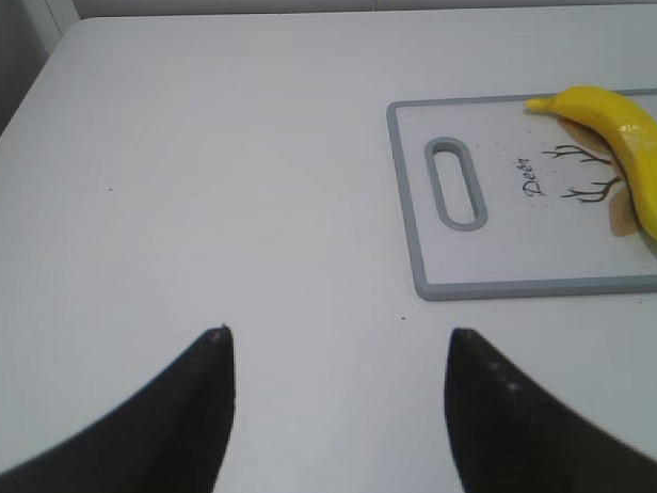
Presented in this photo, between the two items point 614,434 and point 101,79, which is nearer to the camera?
point 614,434

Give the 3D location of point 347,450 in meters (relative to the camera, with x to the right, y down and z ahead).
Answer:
(0.011, 0.125, 0.326)

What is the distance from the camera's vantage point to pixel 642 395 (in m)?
0.340

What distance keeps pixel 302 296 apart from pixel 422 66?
1.032ft

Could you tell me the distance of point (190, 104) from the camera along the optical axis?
542mm

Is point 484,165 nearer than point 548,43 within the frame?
Yes

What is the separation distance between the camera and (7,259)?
425mm

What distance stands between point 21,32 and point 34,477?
742 millimetres

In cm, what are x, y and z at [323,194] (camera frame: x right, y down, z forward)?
(-0.4, -4.5, 45.6)

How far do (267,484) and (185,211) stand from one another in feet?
0.767

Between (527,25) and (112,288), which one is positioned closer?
(112,288)

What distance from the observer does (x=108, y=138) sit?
0.513m

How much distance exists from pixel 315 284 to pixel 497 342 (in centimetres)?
13.7

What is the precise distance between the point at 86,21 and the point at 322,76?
32.2cm

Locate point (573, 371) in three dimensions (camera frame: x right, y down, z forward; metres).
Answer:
(0.162, 0.083, 0.352)

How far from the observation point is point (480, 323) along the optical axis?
0.375 metres

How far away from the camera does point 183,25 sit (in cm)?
63.8

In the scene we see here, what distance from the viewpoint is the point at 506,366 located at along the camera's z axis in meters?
0.100

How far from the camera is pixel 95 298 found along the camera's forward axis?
39.9 centimetres

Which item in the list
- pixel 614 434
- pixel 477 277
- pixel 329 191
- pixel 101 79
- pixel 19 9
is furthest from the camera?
pixel 19 9

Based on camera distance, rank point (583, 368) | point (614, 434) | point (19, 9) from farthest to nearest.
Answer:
point (19, 9), point (583, 368), point (614, 434)

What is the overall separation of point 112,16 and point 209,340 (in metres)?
0.711

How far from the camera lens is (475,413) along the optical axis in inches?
3.99
